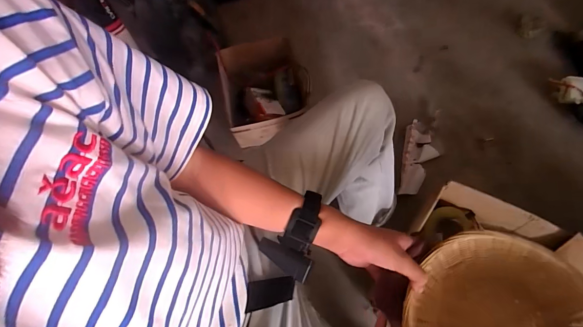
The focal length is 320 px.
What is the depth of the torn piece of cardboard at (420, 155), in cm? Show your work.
Edges: (420, 121), (410, 195)
Actual size ~ 24.0 cm
Size in pixels = sqrt((420 - 410)**2 + (195 - 121)**2) = 75 px
Distance from the camera = focal length * actual size / size in pixels = 320 * 24.0 / 75 = 102.4 cm
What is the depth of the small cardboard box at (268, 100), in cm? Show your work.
Edges: (245, 42), (264, 144)
Actual size ~ 33.8 cm
Size in pixels = sqrt((264 - 245)**2 + (144 - 42)**2) = 104 px
Distance from the camera = focal length * actual size / size in pixels = 320 * 33.8 / 104 = 104.0 cm
